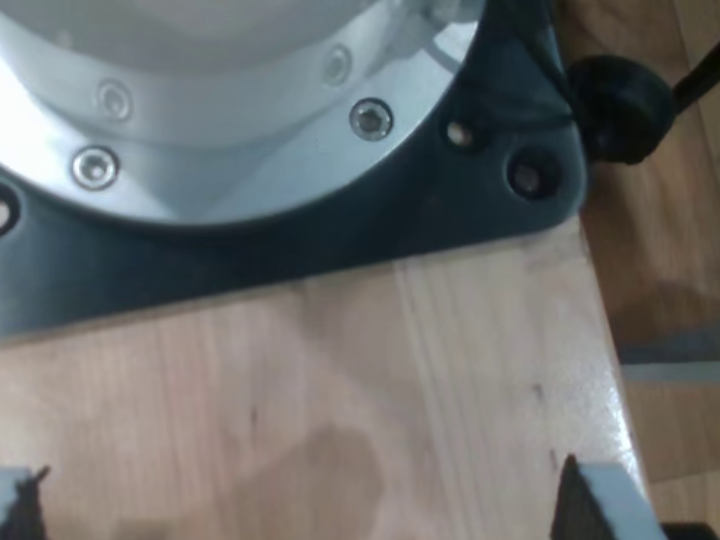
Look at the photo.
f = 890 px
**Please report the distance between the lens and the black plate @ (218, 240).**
16.5 centimeters

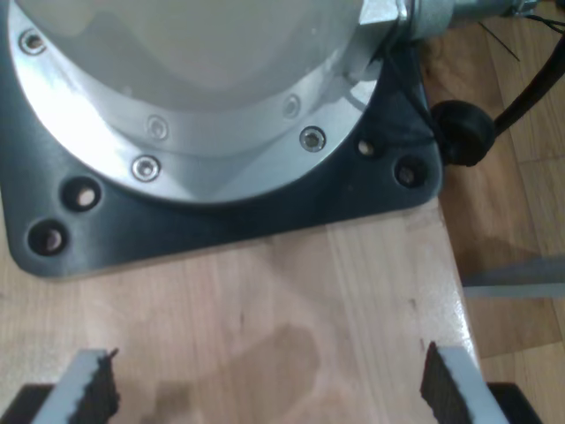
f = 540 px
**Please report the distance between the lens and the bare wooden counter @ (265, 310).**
18.2 centimeters

